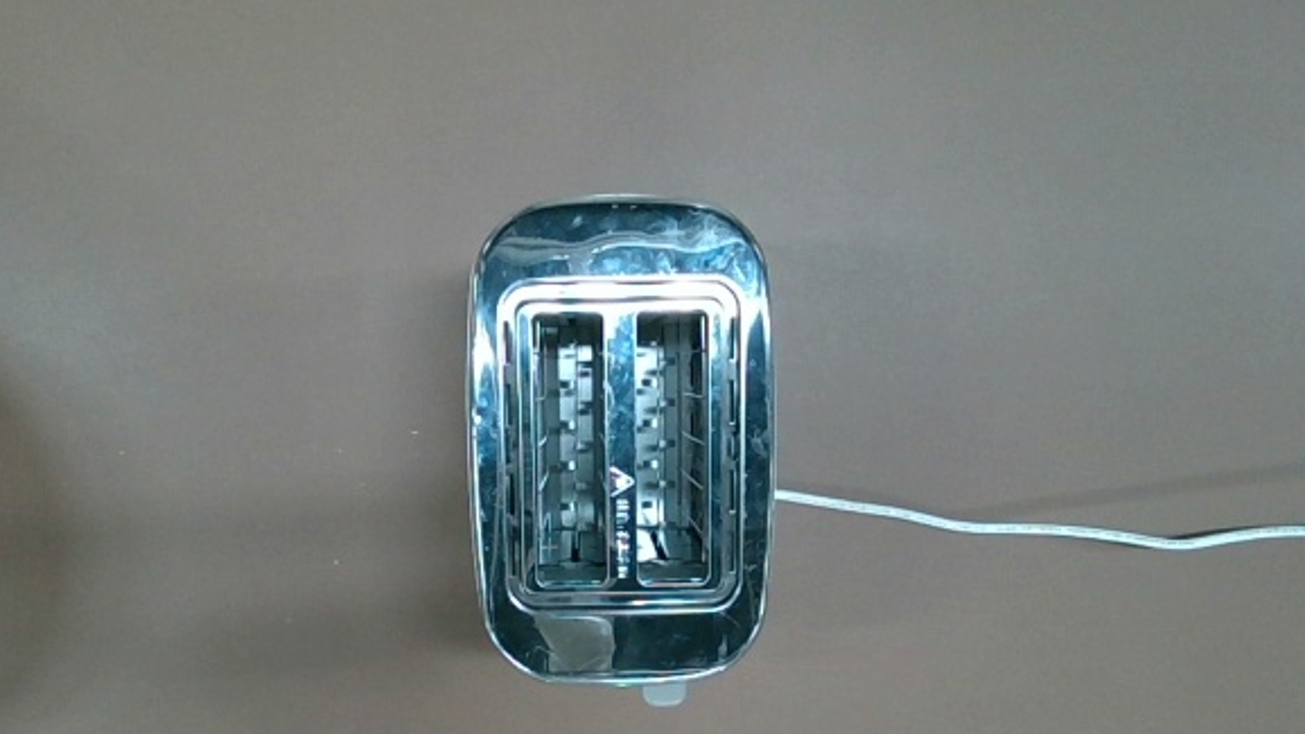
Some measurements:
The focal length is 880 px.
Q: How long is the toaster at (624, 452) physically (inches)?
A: approximately 9.6 in
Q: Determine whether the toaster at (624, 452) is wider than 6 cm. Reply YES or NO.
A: YES
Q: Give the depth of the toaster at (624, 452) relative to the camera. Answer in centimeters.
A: approximately 44.1 cm
